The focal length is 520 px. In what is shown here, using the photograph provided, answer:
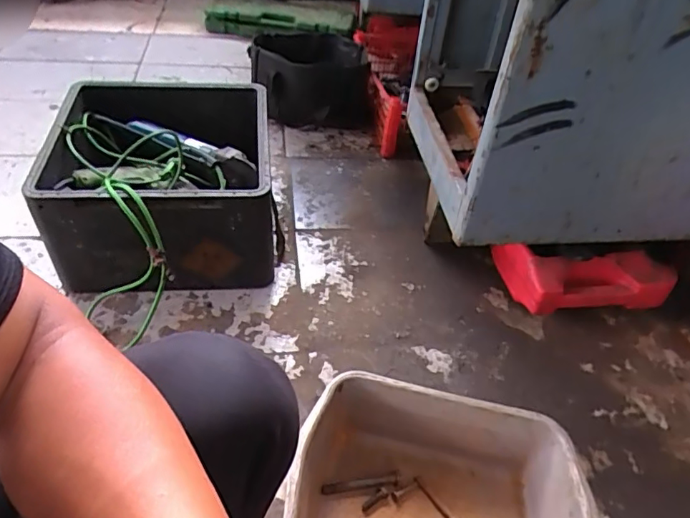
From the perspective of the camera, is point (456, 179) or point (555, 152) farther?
point (456, 179)

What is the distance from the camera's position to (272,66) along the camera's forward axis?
42.30 inches

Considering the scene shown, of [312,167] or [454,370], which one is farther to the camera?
[312,167]

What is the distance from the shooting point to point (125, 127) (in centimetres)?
89.7

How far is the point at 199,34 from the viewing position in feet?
4.426

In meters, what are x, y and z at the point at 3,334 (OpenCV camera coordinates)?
(-0.164, 0.036, 0.251)

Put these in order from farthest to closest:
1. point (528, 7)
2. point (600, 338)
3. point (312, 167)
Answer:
1. point (312, 167)
2. point (600, 338)
3. point (528, 7)

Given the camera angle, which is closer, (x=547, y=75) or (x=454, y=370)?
(x=547, y=75)

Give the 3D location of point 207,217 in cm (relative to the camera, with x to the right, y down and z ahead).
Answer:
(-20.6, -6.2, 77.9)

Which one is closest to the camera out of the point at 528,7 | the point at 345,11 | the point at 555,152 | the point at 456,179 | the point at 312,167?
the point at 528,7

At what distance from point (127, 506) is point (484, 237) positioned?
64.6cm

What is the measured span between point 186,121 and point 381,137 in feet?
1.432

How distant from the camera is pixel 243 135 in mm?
924

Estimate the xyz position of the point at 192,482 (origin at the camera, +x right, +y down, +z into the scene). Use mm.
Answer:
(-72, 106, 246)

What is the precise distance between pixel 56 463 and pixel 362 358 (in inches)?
25.02

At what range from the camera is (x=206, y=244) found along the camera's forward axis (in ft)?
2.690

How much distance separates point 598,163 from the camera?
0.672m

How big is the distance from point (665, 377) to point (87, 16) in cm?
154.5

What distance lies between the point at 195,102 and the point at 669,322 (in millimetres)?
928

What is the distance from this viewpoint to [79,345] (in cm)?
27.4

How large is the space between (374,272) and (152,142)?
17.83 inches

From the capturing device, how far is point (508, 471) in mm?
726

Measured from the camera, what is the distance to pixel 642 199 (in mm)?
720
